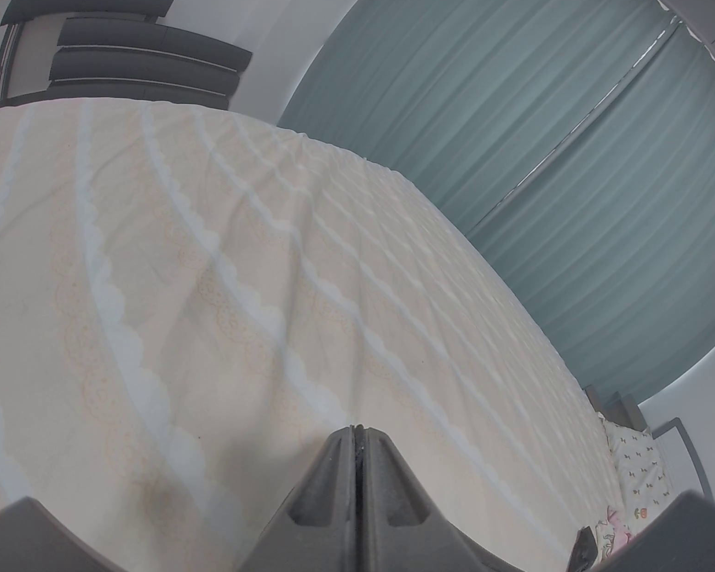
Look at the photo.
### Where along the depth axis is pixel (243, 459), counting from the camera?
0.082 metres

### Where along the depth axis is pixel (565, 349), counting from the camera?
1.125 metres

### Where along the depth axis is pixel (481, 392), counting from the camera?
0.237 metres

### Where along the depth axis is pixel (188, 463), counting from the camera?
0.069 metres

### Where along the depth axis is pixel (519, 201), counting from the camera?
1.105 metres

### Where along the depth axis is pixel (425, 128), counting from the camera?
1.259 metres

